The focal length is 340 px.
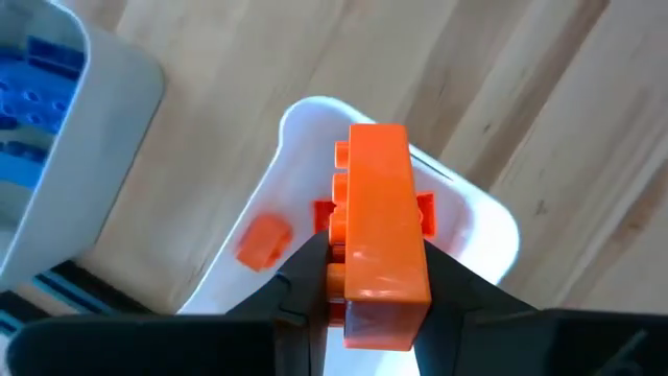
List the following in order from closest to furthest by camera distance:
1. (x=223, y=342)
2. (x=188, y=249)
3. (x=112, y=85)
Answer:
(x=223, y=342) → (x=112, y=85) → (x=188, y=249)

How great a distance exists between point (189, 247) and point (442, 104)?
232mm

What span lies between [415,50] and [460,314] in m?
0.220

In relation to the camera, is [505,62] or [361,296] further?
[505,62]

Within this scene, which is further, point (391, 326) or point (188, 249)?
point (188, 249)

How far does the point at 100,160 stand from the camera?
0.778 ft

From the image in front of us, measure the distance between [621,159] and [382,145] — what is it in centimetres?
22.7

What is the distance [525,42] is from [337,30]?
0.432 ft

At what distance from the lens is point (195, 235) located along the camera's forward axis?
282 mm

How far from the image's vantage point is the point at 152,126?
0.272 m

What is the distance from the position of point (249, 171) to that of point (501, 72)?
20.0 cm

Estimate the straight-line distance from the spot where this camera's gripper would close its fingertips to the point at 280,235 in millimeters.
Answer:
141

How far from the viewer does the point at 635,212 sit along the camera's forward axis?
23.7 centimetres

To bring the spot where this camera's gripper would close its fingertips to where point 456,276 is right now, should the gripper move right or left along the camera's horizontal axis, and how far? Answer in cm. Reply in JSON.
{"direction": "right", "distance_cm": 1.7}

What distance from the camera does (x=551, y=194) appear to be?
0.243 m

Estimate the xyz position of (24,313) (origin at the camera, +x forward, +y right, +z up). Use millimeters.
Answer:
(294, -274, -108)

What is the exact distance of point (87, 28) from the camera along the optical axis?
200 mm

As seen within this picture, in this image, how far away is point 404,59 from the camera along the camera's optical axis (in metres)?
0.243

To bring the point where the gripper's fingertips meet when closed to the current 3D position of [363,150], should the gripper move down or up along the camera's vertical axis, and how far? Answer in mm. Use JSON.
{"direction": "up", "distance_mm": 31}

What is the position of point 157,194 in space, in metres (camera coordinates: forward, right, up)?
(0.280, -0.149, -0.003)

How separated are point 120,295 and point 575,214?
1.200 ft

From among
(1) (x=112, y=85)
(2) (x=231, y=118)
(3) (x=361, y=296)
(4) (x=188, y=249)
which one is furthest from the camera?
(4) (x=188, y=249)

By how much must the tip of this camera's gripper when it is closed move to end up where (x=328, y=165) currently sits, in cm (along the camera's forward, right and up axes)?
(15.1, -1.6, 3.9)

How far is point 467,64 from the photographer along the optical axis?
239mm

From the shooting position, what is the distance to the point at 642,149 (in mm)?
231

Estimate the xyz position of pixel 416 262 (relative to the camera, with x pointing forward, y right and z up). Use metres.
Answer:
(0.077, 0.018, -0.016)

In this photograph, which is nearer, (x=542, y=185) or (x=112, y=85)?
(x=112, y=85)
